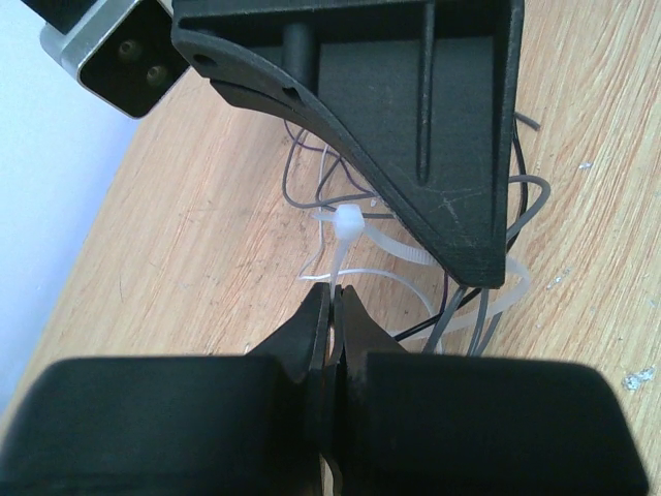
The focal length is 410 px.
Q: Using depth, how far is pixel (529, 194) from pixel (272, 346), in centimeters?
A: 17.5 cm
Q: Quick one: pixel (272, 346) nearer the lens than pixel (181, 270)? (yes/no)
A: yes
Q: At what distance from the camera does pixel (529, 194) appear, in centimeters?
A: 20.8 cm
